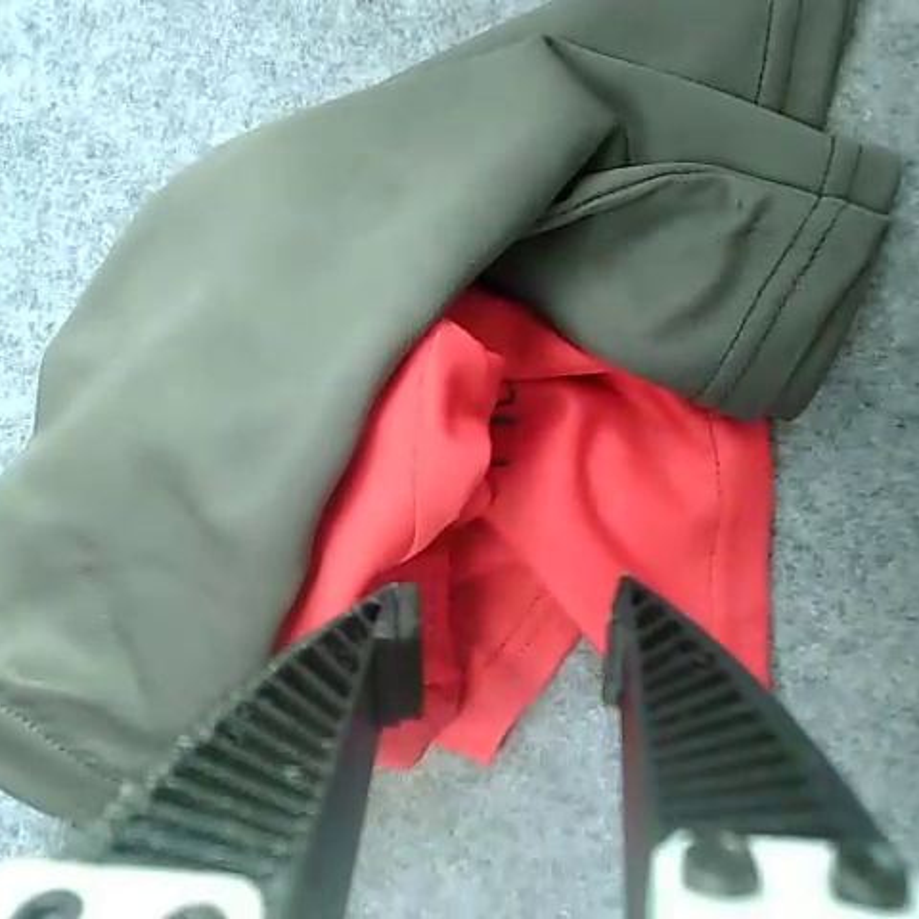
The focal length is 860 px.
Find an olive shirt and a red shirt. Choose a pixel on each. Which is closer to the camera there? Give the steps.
Olive shirt: at (247, 326), depth ~ 19.8 cm
Red shirt: at (628, 498), depth ~ 23.5 cm
Compare the depths: 19.8 < 23.5
Closer: olive shirt
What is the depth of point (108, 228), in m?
0.285
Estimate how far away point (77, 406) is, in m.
0.214
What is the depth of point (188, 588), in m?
0.194
